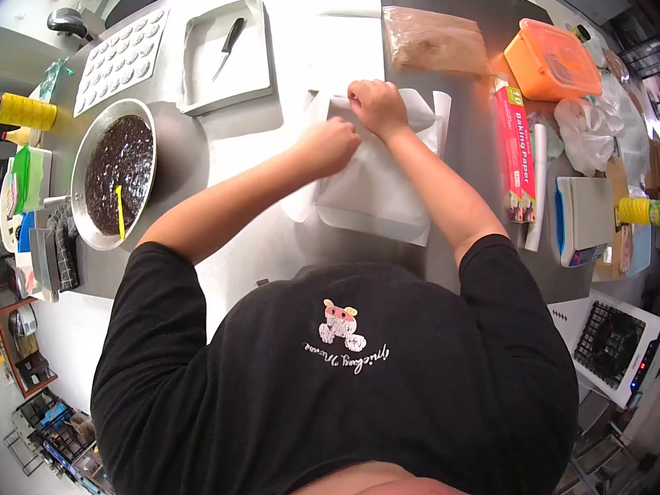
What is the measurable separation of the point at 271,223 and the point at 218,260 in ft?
0.44

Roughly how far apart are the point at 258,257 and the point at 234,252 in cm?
5.0

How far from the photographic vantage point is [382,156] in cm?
44.4

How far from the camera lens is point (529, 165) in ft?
1.44

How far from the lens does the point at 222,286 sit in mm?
508

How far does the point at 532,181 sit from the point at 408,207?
32.4 cm

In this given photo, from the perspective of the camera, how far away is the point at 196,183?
0.51 meters

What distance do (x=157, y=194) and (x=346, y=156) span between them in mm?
444

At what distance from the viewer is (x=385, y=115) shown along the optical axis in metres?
0.36

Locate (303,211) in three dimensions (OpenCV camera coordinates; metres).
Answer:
(-0.044, -0.060, 0.439)

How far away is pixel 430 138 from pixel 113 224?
709 mm

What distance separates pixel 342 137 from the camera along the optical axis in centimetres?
32.8

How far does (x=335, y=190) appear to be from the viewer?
44.0 cm

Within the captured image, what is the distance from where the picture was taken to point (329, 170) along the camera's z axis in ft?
1.13

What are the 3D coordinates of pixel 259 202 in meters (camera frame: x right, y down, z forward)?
(-0.083, -0.054, 0.304)

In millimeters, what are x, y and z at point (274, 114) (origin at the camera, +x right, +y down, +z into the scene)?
(-122, -300, 532)

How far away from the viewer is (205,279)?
1.636ft
